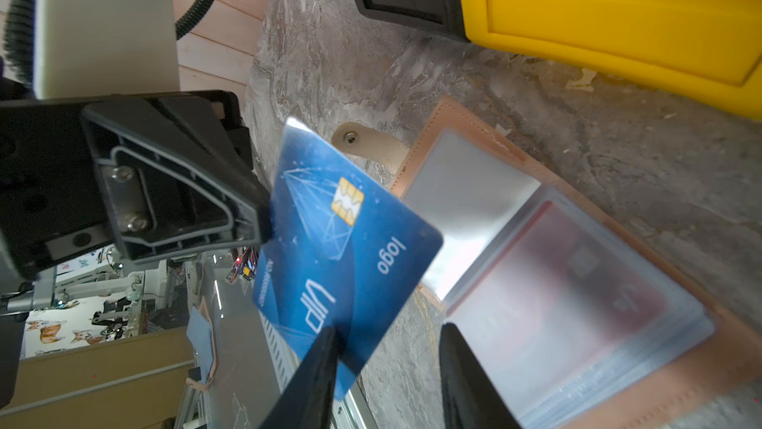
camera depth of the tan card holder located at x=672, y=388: 10.8cm.
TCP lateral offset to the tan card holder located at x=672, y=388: Right: 10.8cm.
